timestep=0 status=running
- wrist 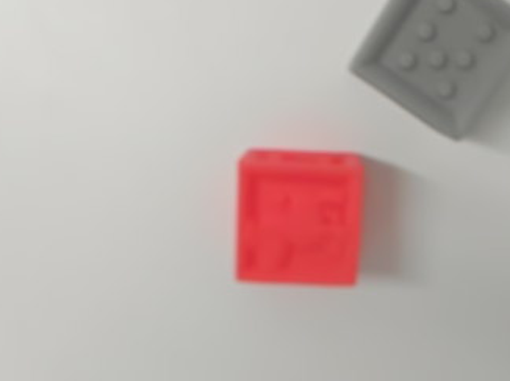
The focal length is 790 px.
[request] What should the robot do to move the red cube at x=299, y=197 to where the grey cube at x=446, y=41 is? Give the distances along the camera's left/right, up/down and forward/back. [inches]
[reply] 2.4 inches to the right, then 2.4 inches up, then 0.6 inches back
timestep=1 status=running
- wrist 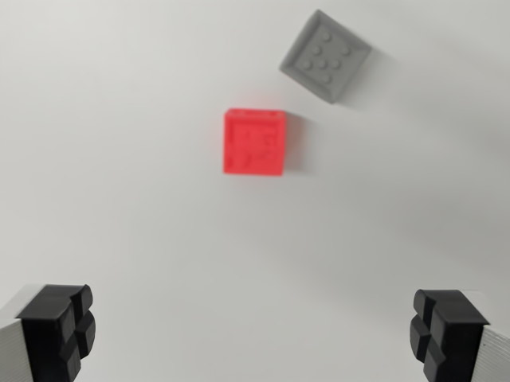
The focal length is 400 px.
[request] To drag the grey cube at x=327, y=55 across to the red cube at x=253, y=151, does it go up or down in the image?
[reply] Down
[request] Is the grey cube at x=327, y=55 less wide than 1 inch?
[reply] Nope
